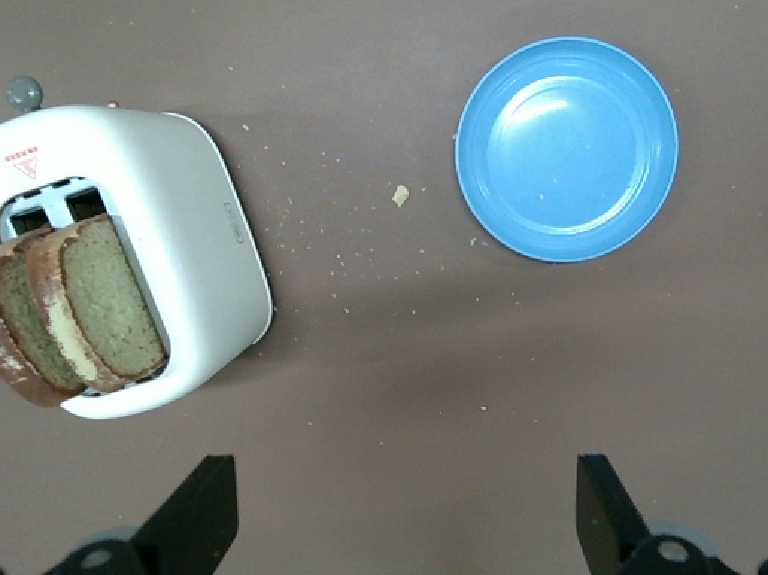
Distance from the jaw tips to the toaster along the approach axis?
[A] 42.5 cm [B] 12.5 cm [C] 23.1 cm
[C]
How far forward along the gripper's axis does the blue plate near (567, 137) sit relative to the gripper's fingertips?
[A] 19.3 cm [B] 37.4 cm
[B]
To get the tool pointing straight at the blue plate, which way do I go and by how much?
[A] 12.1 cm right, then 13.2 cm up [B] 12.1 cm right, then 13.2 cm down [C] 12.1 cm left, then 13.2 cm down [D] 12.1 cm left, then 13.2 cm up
[A]
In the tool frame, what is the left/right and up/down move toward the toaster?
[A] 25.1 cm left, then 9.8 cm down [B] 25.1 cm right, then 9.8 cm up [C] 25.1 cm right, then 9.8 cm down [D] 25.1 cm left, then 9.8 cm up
[D]
